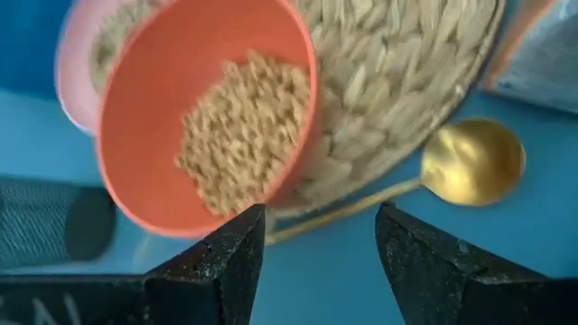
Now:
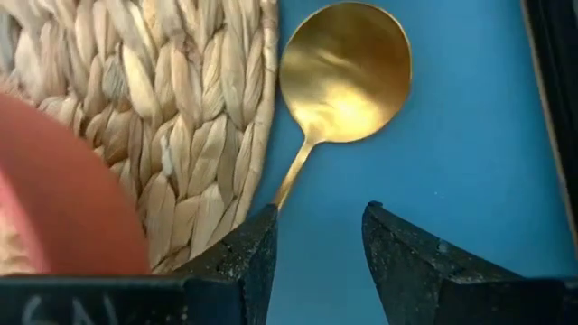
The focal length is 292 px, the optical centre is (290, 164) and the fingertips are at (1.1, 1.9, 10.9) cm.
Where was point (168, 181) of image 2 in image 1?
[330, 142]
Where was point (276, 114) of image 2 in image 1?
[411, 156]
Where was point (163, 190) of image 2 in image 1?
[325, 145]
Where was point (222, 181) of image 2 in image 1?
[356, 165]
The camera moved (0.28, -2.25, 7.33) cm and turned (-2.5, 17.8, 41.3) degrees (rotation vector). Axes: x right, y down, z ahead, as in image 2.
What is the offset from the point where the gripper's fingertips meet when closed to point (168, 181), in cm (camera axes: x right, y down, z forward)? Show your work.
Same point in image 1: (330, 142)
Lens distortion: small
Corrected for the turn = (330, 142) rotated by (2.5, -17.8, -41.3) degrees = (217, 140)
Parallax in x = 217 - 168 = 49 px
Pixels from centre = 217 - 290 = -73 px
Depth = (focal length * move right - pixels from centre * move ahead) / parallax = (292 * 0.28 - (-73) * 7.33) / 49 = (81.76 - (-535.09)) / 49 = 616.85 / 49 = 12.6 cm
Right of the camera = (x - centre x) * depth / focal length = (168 - 290) * 12.6 / 292 = -5.3 cm
Down from the camera = (y - centre y) * depth / focal length = (181 - 164) * 12.6 / 292 = 0.7 cm
Offset = (right, down, depth) - fingertips = (-5.3, 0.7, 12.6) - (1.1, 1.9, 10.9) = (-6.4, -1.2, 1.7) cm
Between the fingers? no
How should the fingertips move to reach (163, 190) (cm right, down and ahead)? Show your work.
Same point in image 1: (325, 145)
Lens distortion: small
Corrected for the turn = (325, 145) rotated by (2.5, -17.8, -41.3) degrees = (215, 146)
Parallax in x = 215 - 163 = 52 px
Pixels from centre = 215 - 290 = -75 px
Depth = (focal length * move right - pixels from centre * move ahead) / parallax = (292 * 0.28 - (-75) * 7.33) / 52 = (81.76 - (-549.75)) / 52 = 631.51 / 52 = 12.1 cm
Right of the camera = (x - centre x) * depth / focal length = (163 - 290) * 12.1 / 292 = -5.3 cm
Down from the camera = (y - centre y) * depth / focal length = (190 - 164) * 12.1 / 292 = 1.1 cm
Offset = (right, down, depth) - fingertips = (-5.3, 1.1, 12.1) - (1.1, 1.9, 10.9) = (-6.4, -0.8, 1.2) cm
Between the fingers? no
